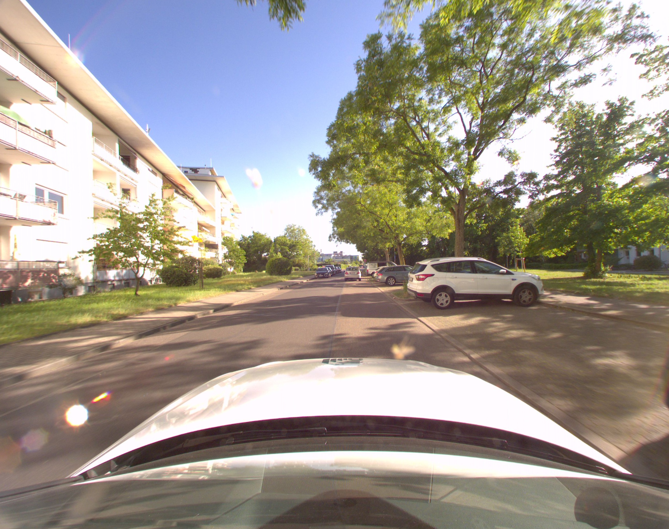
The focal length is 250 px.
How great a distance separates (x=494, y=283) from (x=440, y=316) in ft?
8.57

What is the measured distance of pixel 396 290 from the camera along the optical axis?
14492mm

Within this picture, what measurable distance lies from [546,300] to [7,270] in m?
19.5

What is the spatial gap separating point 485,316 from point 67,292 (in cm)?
1818

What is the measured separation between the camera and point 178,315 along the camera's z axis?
322 inches

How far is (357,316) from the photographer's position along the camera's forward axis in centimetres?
740

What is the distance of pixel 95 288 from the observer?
13800 mm

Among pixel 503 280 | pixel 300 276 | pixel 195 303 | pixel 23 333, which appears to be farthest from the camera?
pixel 300 276

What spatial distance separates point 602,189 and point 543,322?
61.3 ft

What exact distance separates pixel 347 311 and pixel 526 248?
64.0ft

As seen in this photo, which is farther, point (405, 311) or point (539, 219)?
point (539, 219)

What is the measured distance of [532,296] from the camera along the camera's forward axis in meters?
8.20

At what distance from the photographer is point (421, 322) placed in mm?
6610

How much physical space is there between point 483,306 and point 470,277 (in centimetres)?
109

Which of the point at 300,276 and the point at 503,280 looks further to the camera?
the point at 300,276

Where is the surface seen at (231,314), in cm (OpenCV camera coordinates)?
(-361, 170, 839)

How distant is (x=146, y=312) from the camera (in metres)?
8.47

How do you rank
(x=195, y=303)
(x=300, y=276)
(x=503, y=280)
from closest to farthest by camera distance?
(x=503, y=280) < (x=195, y=303) < (x=300, y=276)

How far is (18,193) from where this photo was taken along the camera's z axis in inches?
387

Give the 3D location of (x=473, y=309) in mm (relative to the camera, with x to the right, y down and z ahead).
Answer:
(4365, 1475, 8116)

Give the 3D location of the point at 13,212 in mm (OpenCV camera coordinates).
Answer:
(-12610, -1938, 9686)

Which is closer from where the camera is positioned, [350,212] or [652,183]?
[652,183]

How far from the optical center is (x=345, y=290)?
1552 cm
